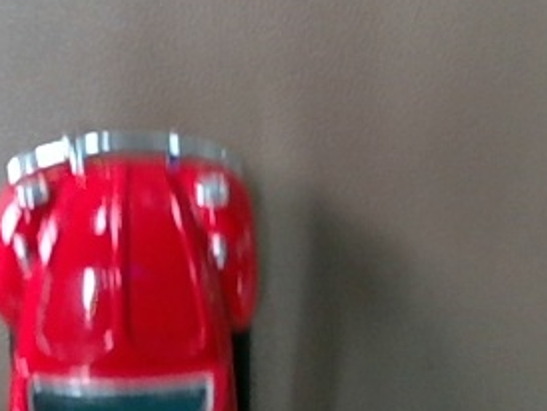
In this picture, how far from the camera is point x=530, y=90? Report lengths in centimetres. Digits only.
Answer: 15.1
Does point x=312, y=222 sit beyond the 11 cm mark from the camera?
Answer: Yep
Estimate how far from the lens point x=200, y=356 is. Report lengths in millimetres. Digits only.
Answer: 126
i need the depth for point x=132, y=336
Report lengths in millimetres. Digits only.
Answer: 123
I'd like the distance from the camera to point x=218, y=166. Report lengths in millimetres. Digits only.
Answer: 142
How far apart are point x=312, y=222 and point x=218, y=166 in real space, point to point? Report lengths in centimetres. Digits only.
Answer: 2.2
